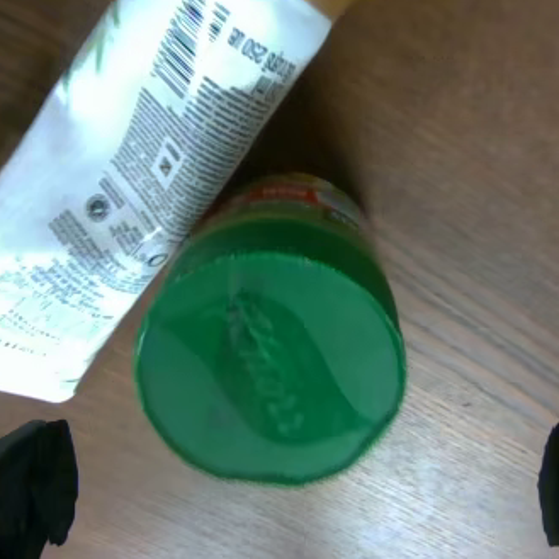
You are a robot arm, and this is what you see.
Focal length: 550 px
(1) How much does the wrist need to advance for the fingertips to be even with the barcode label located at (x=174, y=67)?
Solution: 8.3 centimetres.
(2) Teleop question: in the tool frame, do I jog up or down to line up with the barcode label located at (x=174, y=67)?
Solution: Up.
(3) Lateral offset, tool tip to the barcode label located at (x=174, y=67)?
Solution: 3.4 centimetres to the left.
